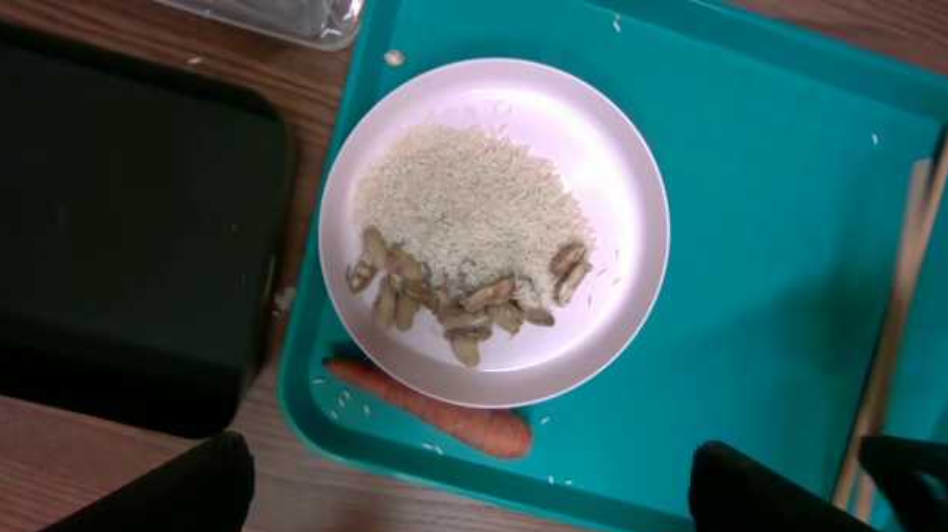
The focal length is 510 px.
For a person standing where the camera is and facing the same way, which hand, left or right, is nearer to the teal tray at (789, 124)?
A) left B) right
B)
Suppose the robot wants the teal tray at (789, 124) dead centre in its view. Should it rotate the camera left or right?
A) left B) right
B)
